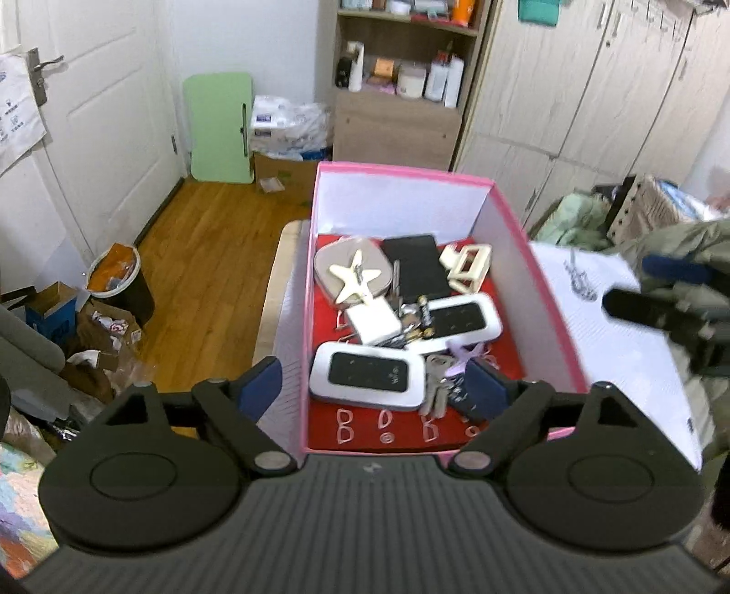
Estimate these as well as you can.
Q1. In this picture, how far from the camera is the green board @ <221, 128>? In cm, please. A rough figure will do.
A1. Looking through the camera, the green board @ <221, 128> is about 143 centimeters away.

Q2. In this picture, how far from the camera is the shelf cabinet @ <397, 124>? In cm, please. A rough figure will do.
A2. Looking through the camera, the shelf cabinet @ <397, 124> is about 113 centimeters away.

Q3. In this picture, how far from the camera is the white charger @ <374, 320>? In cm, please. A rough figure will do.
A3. Looking through the camera, the white charger @ <374, 320> is about 33 centimeters away.

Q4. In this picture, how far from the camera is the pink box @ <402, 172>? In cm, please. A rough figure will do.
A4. Looking through the camera, the pink box @ <402, 172> is about 36 centimeters away.

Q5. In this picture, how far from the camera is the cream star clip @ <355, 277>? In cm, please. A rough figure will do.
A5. Looking through the camera, the cream star clip @ <355, 277> is about 34 centimeters away.

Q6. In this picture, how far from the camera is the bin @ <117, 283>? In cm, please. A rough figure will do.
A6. Looking through the camera, the bin @ <117, 283> is about 88 centimeters away.

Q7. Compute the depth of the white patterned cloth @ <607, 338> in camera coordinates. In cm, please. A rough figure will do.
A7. The estimated depth of the white patterned cloth @ <607, 338> from the camera is 38 centimeters.

